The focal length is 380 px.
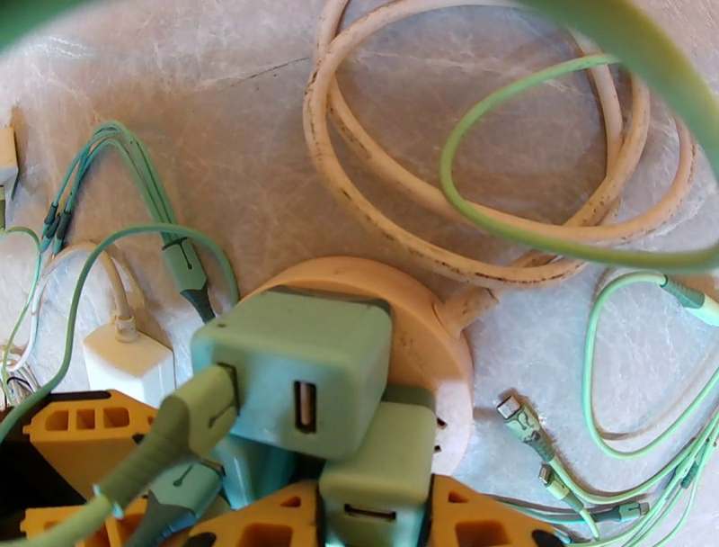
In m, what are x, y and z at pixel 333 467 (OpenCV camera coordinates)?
(-0.009, 0.039, 0.078)

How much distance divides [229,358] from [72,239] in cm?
18.8

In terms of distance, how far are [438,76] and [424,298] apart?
0.247 ft

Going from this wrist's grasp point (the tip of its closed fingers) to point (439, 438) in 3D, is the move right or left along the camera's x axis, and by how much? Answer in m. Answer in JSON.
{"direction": "right", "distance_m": 0.020}

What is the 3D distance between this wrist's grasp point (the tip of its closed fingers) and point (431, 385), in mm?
34

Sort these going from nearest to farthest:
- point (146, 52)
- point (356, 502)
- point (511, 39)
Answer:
1. point (356, 502)
2. point (511, 39)
3. point (146, 52)

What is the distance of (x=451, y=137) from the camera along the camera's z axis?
116mm

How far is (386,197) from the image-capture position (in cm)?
12.8

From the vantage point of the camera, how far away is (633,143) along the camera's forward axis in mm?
97

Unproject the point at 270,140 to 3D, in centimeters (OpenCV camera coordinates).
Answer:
(-3.8, -5.7, 12.9)

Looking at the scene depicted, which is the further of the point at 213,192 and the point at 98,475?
the point at 213,192

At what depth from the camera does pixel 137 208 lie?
15.1 cm

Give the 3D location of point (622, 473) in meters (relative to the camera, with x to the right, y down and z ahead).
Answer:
(0.127, 0.091, 0.142)

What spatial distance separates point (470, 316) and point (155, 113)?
0.159 meters

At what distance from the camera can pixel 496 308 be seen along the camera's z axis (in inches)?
5.17

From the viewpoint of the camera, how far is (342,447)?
75mm

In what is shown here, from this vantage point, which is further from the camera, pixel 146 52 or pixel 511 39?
pixel 146 52

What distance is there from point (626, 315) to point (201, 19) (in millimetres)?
216

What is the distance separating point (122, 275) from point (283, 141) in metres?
0.116

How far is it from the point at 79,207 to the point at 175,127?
0.090m

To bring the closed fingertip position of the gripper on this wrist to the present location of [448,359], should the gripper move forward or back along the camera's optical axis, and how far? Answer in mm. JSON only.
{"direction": "forward", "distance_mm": 17}

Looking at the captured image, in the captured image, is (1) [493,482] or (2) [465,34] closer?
(2) [465,34]

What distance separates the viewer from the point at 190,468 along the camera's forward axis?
8.0cm

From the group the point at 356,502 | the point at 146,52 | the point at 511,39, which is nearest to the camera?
the point at 356,502

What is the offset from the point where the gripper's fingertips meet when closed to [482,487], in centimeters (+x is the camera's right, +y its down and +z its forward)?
(5.0, 4.4, 6.9)

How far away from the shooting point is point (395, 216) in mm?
129

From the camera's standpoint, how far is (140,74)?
129mm
